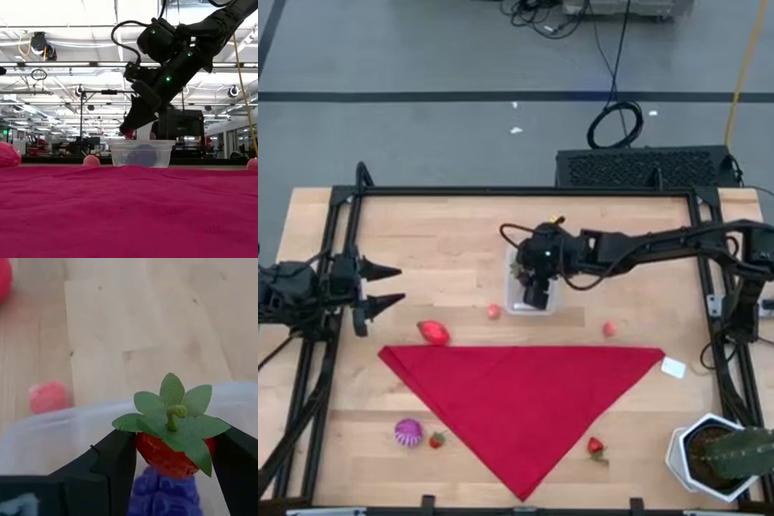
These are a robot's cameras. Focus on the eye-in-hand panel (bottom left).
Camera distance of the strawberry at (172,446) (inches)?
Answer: Around 3.1 inches.
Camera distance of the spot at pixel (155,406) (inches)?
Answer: Around 3.5 inches.
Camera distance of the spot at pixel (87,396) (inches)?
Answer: Around 7.8 inches.
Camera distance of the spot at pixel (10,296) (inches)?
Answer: Around 9.6 inches.
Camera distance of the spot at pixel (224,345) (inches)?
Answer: Around 8.5 inches.
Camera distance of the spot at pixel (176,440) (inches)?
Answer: Around 3.1 inches.
